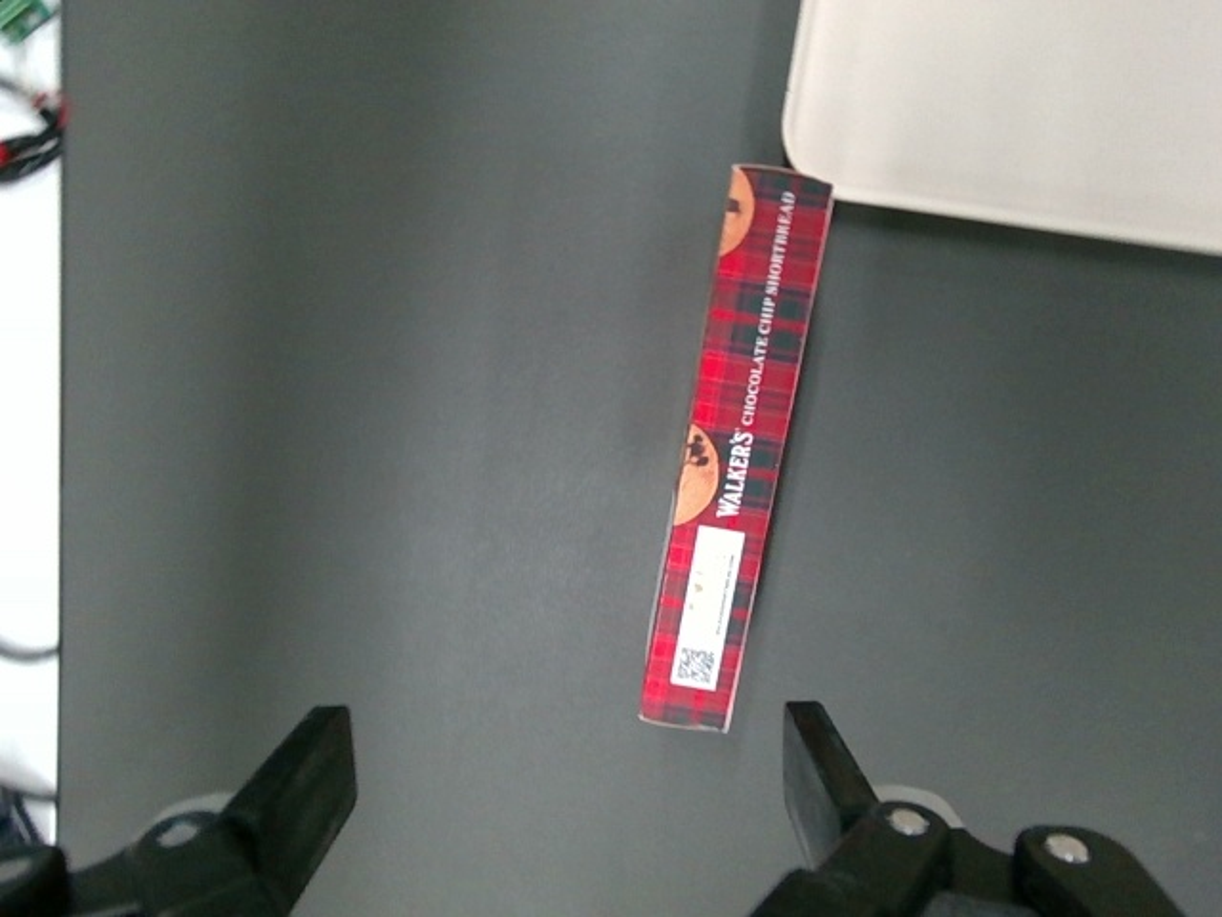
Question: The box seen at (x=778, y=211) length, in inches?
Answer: 9.3 in

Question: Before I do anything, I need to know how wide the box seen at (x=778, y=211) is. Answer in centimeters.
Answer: 4.1 cm

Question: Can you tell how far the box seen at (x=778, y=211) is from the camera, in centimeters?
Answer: 29.2 cm

